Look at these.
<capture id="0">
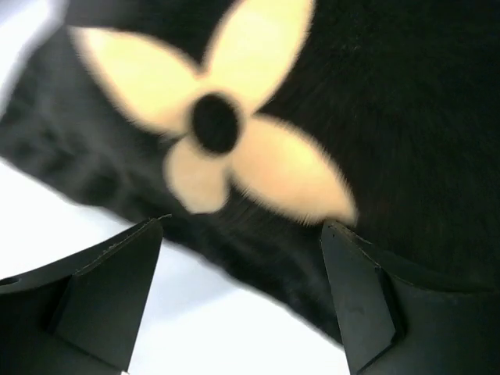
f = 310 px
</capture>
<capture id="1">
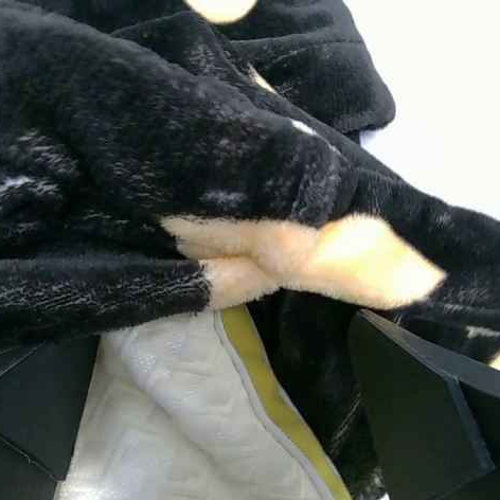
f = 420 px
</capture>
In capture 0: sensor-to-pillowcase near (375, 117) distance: 13.5 cm
